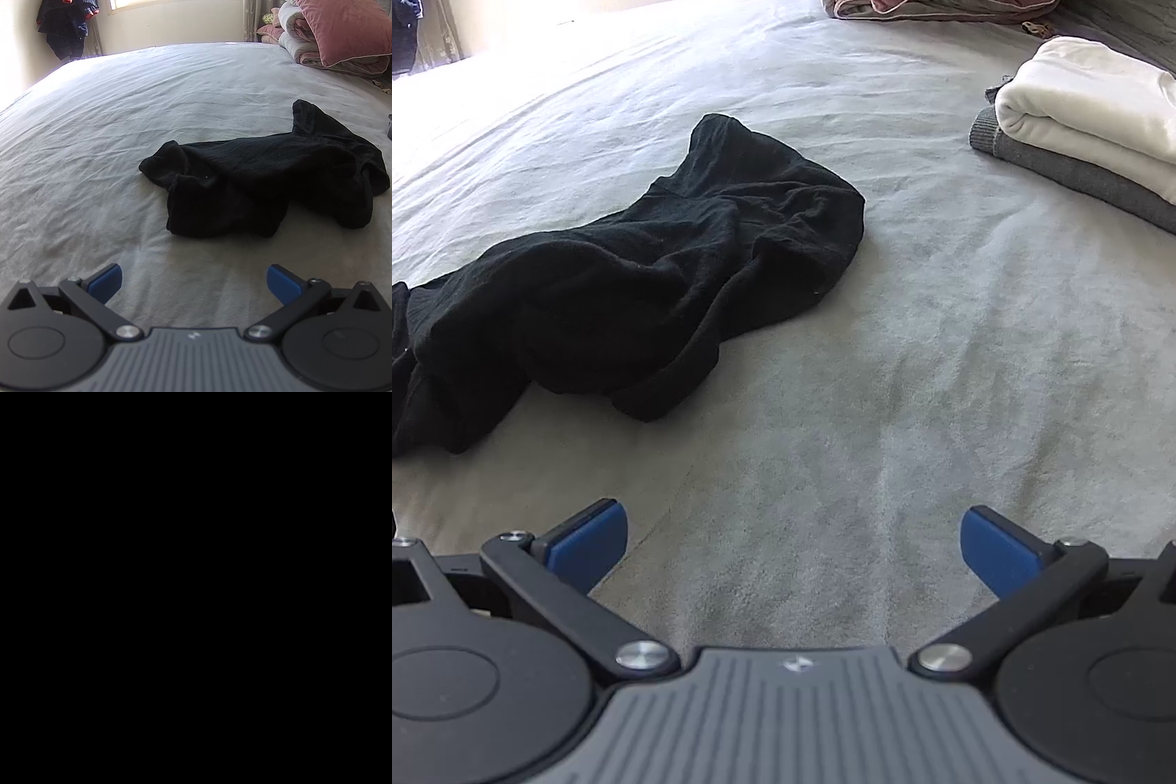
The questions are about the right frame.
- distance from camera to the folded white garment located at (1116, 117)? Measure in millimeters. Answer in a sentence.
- The depth is 264 mm.
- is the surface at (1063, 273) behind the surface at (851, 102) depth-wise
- no
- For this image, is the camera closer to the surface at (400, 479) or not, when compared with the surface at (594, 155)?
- yes
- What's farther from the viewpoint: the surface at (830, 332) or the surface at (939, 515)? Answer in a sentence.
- My answer is the surface at (830, 332).
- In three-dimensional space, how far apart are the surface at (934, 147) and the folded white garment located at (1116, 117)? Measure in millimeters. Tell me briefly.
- Close to 154 mm.
